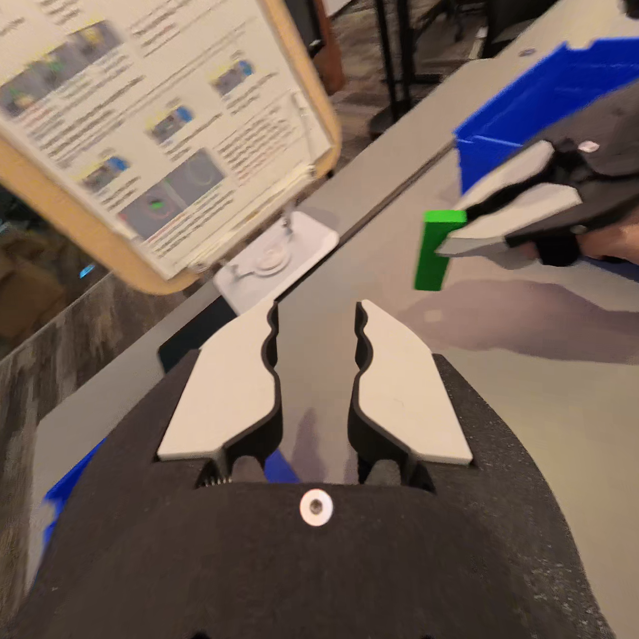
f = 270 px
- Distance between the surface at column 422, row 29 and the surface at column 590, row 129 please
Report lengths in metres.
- Approx. 3.288 m.
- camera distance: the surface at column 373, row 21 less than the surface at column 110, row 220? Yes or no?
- No.
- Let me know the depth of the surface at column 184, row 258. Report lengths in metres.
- Approx. 0.336 m.
